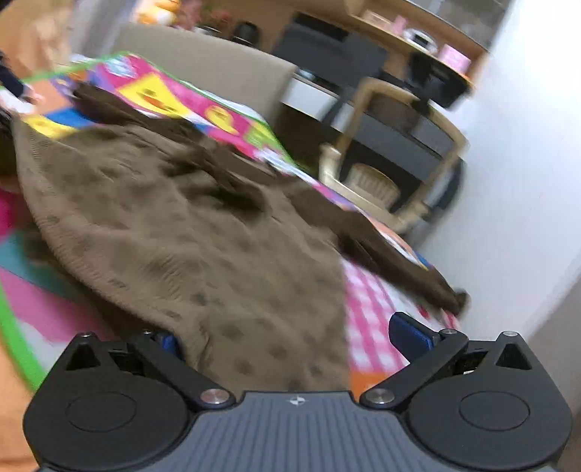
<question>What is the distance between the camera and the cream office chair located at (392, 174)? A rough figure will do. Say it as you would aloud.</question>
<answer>One hundred five centimetres</answer>
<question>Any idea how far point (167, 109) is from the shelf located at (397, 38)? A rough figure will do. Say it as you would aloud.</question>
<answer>One hundred fifty-three centimetres</answer>
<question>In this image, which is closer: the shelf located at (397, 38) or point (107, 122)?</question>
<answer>Point (107, 122)</answer>
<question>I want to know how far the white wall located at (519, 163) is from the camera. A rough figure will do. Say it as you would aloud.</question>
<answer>Fifty-seven centimetres</answer>
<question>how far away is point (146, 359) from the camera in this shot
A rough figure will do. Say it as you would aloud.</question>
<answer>Seven centimetres</answer>
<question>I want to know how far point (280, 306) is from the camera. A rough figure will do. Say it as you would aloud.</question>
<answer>Twenty-one centimetres</answer>
